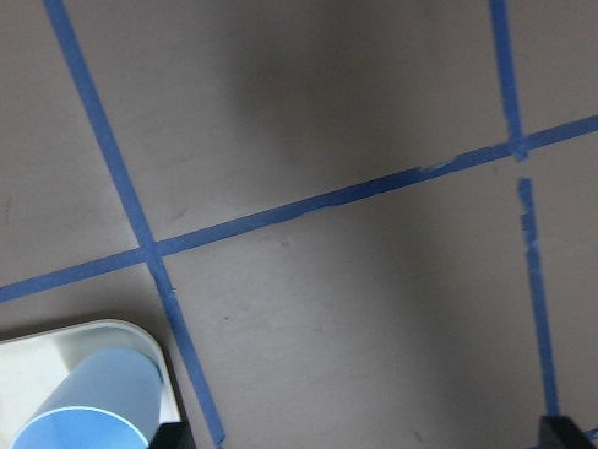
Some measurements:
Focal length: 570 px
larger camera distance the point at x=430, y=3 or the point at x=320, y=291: The point at x=320, y=291.
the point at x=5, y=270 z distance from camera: 357 millimeters.
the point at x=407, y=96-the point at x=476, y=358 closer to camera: The point at x=407, y=96.
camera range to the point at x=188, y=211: 354 millimeters.
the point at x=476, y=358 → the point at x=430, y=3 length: 242 millimeters.
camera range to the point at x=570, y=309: 396 millimeters.
